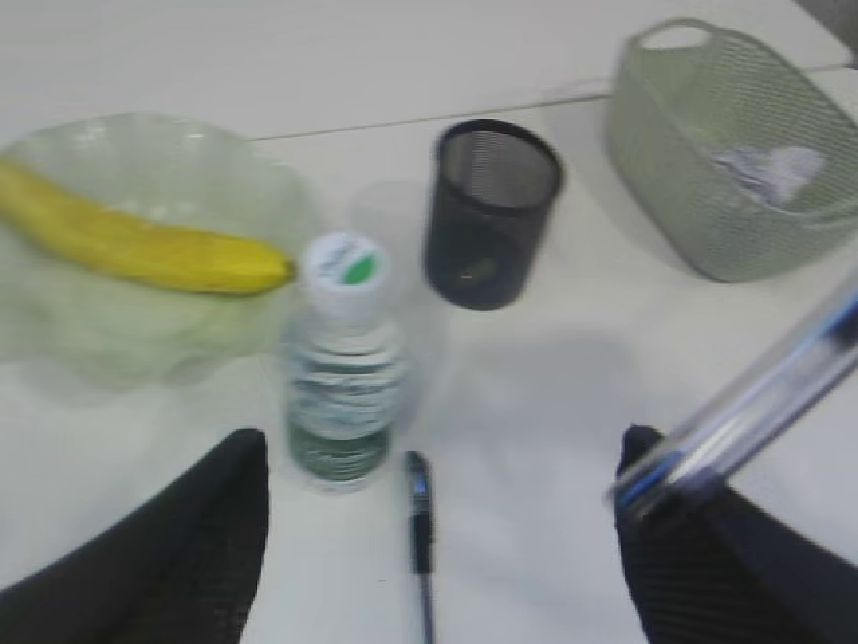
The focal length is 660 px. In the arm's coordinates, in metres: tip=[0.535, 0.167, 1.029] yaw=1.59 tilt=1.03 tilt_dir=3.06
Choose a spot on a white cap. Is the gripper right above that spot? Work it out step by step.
White cap: pixel (343, 264)
Where the gripper would land: below the image
Gap right in the image ≈ -0.022 m
Gap up in the image ≈ 0.111 m
Image right, in the arm's axes = (cos(yaw), sin(yaw)) = (cos(1.59), sin(1.59)) = (-0.019, 1.000)
Image up, in the arm's axes = (-sin(yaw), cos(yaw)) = (-1.000, -0.019)
Move = gap right * image right + gap up * image up = -0.022 * (-0.019, 1.000) + 0.111 * (-1.000, -0.019) = (-0.111, -0.024) m
New position = tip + move = (0.535, 0.167) + (-0.111, -0.024) = (0.424, 0.143) m
Distance to move = sqrt((-0.111)^2 + (-0.024)^2) = 0.114 m
Lined up (within 0.02 m)? 0.114 >= 0.02, so no
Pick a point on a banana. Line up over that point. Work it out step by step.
Banana: pixel (114, 242)
Where the gripper would land: below the image
Gap right in the image ≈ -0.166 m
Gap up in the image ≈ 0.234 m
Image right, in the arm's axes = (cos(yaw), sin(yaw)) = (cos(1.59), sin(1.59)) = (-0.019, 1.000)
Image up, in the arm's axes = (-sin(yaw), cos(yaw)) = (-1.000, -0.019)
Move = gap right * image right + gap up * image up = -0.166 * (-0.019, 1.000) + 0.234 * (-1.000, -0.019) = (-0.231, -0.170) m
New position = tip + move = (0.535, 0.167) + (-0.231, -0.170) = (0.304, -0.003) m
Distance to move = sqrt((-0.231)^2 + (-0.170)^2) = 0.287 m
Lined up before the move (within 0.02 m)? 0.287 >= 0.02, so no
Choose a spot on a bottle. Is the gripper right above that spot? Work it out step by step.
Bottle: pixel (343, 352)
Where the gripper would land: below the image
Gap right in the image ≈ -0.018 m
Gap up in the image ≈ 0.100 m
Image right, in the arm's axes = (cos(yaw), sin(yaw)) = (cos(1.59), sin(1.59)) = (-0.019, 1.000)
Image up, in the arm's axes = (-sin(yaw), cos(yaw)) = (-1.000, -0.019)
Move = gap right * image right + gap up * image up = -0.018 * (-0.019, 1.000) + 0.100 * (-1.000, -0.019) = (-0.100, -0.020) m
New position = tip + move = (0.535, 0.167) + (-0.100, -0.020) = (0.435, 0.147) m
Distance to move = sqrt((-0.100)^2 + (-0.020)^2) = 0.102 m
Lined up (within 0.02 m)? 0.102 >= 0.02, so no
